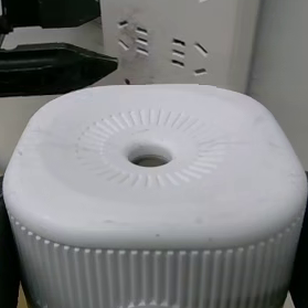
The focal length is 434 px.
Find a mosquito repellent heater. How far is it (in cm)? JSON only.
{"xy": [155, 232], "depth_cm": 6.5}
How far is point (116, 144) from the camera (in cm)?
8.9
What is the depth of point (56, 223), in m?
0.068
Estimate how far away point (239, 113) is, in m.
0.097
